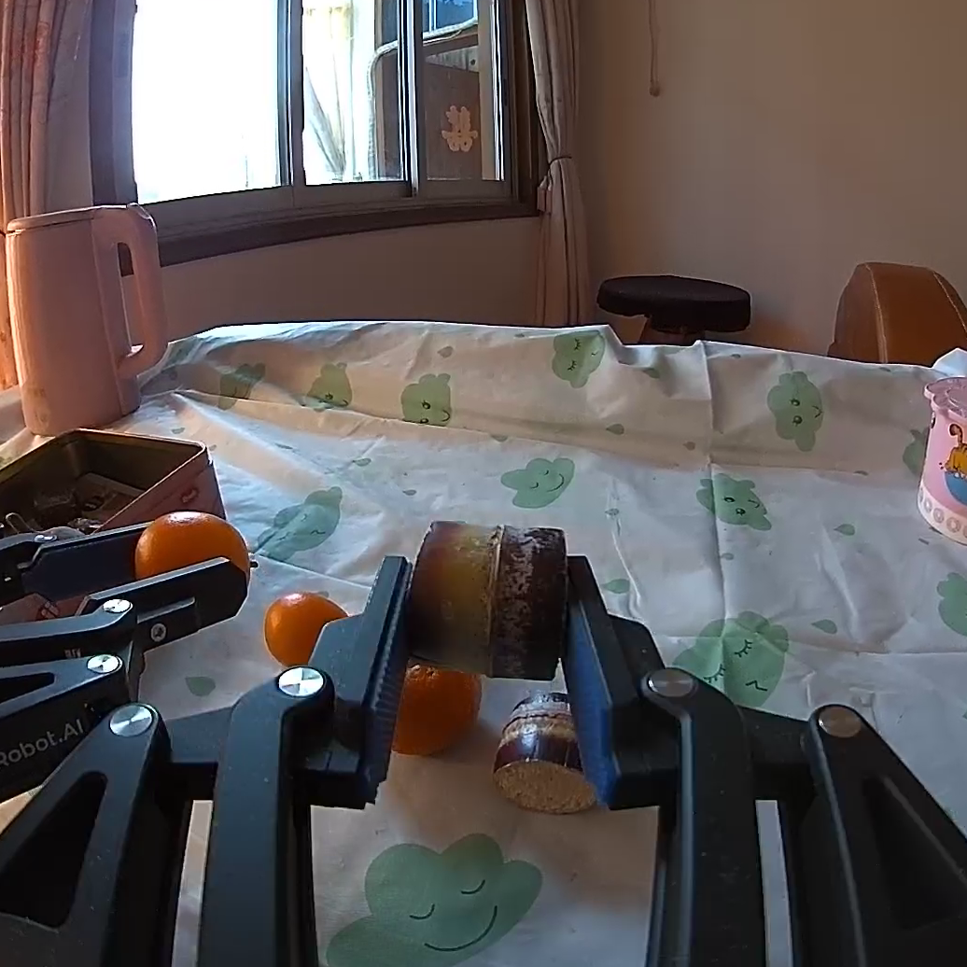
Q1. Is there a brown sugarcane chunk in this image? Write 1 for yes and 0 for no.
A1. 1

